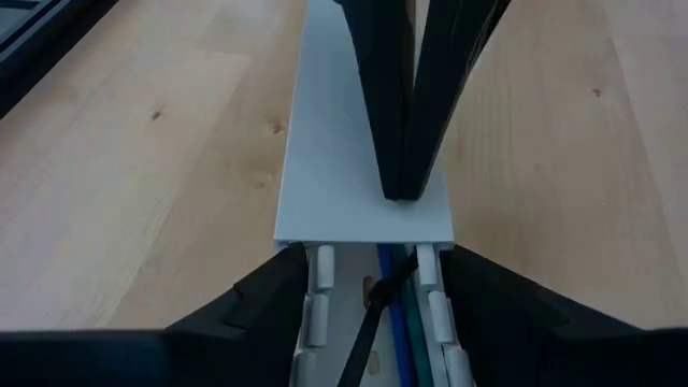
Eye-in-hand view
Prompt: sideways and vertical correction to aim the gripper at the flat white cover at pixel (360, 151)?
Response: 0.2 inches left and 1.2 inches up.

Prompt: How far should the end effector advance along its axis to be level with the flat white cover at pixel (360, 151)?
Response: 0.8 inches.

